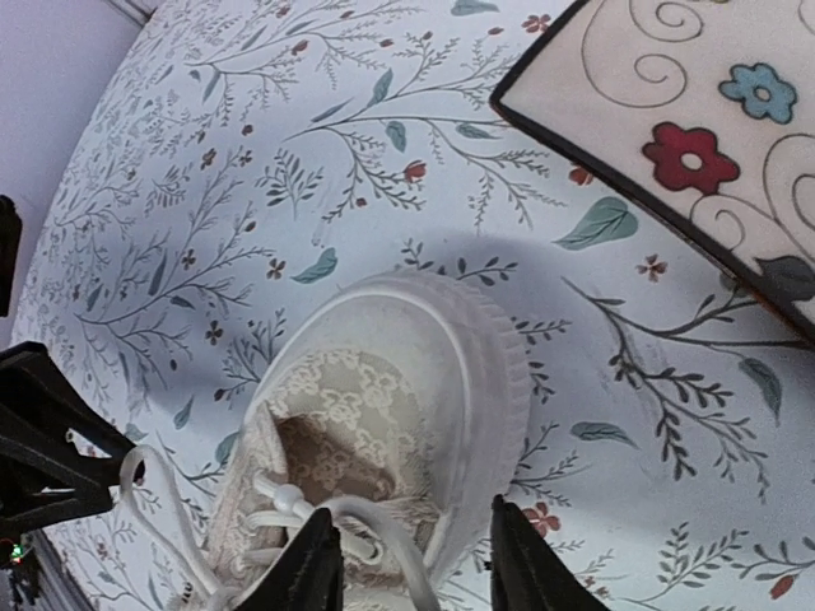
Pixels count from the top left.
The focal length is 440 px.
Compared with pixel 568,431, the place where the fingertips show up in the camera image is lower.
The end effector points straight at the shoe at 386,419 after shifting 0.8 cm to the left and 0.1 cm up.
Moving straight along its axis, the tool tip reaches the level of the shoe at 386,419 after 3.9 cm.
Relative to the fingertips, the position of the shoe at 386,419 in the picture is higher.
